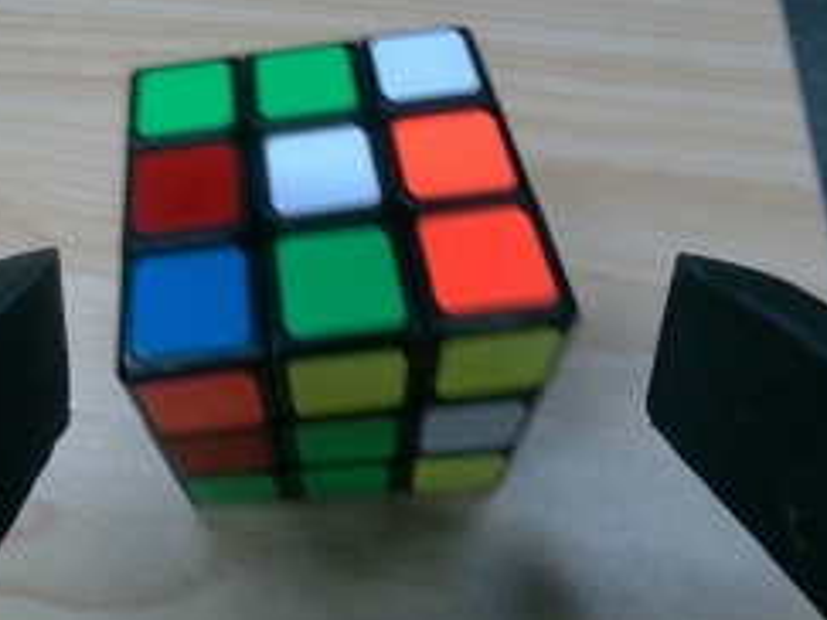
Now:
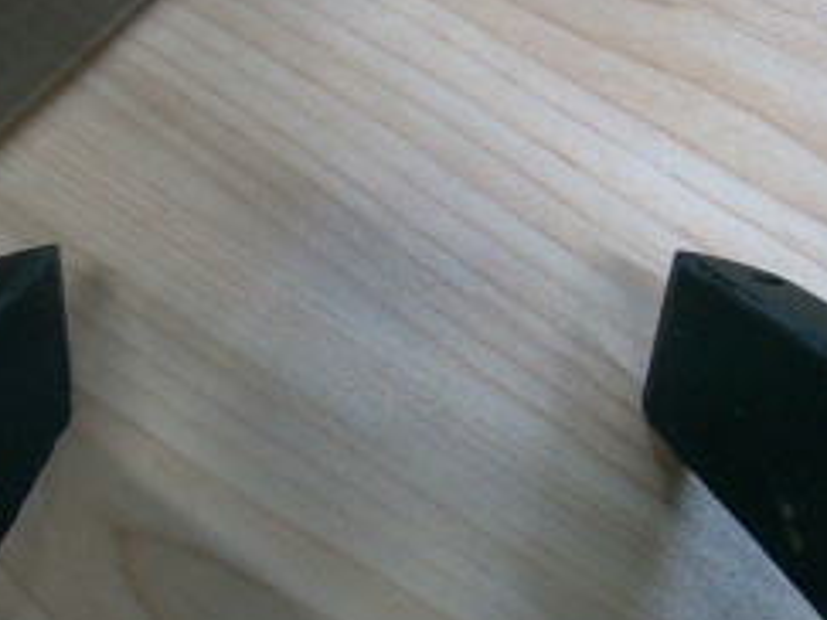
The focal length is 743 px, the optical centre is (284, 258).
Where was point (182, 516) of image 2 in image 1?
out of view
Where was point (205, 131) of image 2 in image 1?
out of view
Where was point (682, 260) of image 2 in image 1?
on the gripper
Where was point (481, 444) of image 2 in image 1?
out of view
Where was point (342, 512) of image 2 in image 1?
out of view
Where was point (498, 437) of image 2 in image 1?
out of view
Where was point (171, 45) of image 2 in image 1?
out of view
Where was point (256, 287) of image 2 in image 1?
out of view
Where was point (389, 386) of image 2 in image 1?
out of view
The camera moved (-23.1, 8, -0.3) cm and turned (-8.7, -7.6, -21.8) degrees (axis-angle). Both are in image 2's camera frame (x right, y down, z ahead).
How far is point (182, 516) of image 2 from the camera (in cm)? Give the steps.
Same point in image 1: out of view, so can't triangulate
Depth ≈ 9.4 cm
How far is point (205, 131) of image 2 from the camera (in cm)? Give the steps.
Same point in image 1: out of view, so can't triangulate
Depth ≈ 12.3 cm
